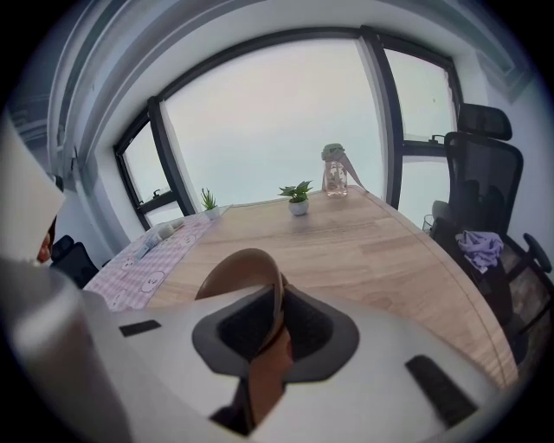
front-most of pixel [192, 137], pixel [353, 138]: Pixel [353, 138].
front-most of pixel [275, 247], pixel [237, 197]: Pixel [275, 247].
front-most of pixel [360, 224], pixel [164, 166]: Pixel [360, 224].
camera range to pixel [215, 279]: 0.143 metres.
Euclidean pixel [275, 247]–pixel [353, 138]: 0.868 metres.
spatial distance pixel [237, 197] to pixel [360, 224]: 0.911 metres.
